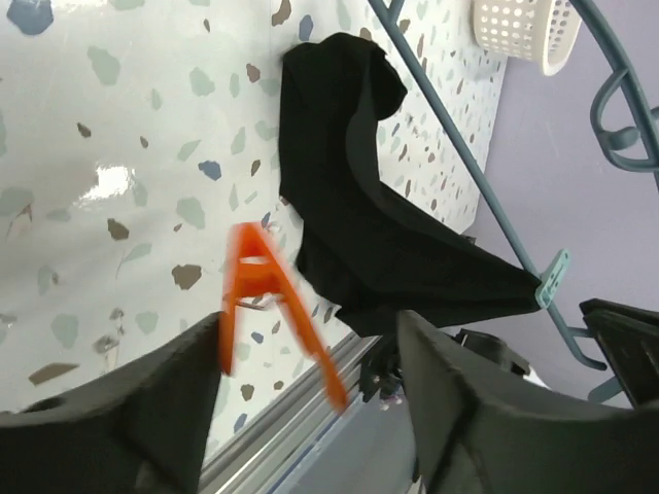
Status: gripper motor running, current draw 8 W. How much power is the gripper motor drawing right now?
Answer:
8 W
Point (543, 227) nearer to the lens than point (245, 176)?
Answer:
no
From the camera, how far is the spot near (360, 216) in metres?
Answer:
It's roughly 0.270 meters from the lens.
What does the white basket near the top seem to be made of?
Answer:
It looks like it is made of plastic.
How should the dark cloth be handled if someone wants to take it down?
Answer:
Release whatever is holding it first, then lift it gently so it doesn't snag or stretch.
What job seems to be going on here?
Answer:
Handling laundry at a drying rack
